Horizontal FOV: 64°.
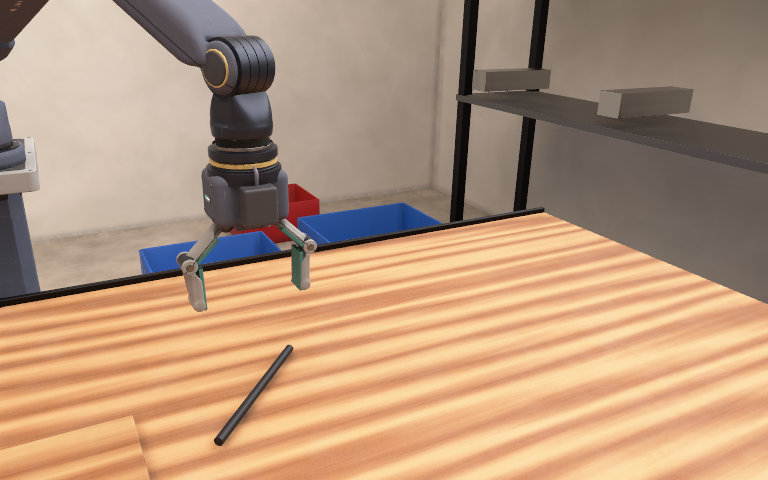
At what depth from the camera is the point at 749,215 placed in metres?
2.434

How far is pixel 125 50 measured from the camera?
3.188m

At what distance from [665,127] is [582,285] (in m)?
1.556

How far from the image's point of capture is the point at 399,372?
71.7cm

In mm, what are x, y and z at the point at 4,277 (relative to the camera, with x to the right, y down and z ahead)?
(-645, 64, 1041)

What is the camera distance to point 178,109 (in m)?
3.411

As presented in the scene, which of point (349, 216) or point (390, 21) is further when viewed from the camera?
point (390, 21)

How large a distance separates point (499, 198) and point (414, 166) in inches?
30.11

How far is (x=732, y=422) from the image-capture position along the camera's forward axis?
644mm

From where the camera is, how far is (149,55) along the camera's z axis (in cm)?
325.1

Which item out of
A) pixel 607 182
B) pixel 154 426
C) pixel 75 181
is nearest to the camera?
pixel 154 426

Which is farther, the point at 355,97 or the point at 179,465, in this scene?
the point at 355,97

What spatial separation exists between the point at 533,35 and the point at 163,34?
2836mm

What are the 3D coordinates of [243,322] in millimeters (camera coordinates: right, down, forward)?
(-188, 111, 820)

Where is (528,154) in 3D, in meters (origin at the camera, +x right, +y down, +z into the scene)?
(0.773, -0.458, 3.276)

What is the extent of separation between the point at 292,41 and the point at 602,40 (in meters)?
1.732

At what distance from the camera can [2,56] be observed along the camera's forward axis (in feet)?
2.709

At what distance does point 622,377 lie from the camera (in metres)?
0.719

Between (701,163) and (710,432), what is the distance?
225.4cm

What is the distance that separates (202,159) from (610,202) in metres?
2.261

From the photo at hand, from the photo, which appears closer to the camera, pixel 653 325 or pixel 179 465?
pixel 179 465

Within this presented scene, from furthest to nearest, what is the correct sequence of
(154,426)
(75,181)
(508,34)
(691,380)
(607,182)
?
(508,34), (75,181), (607,182), (691,380), (154,426)

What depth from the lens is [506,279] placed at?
97.2 cm
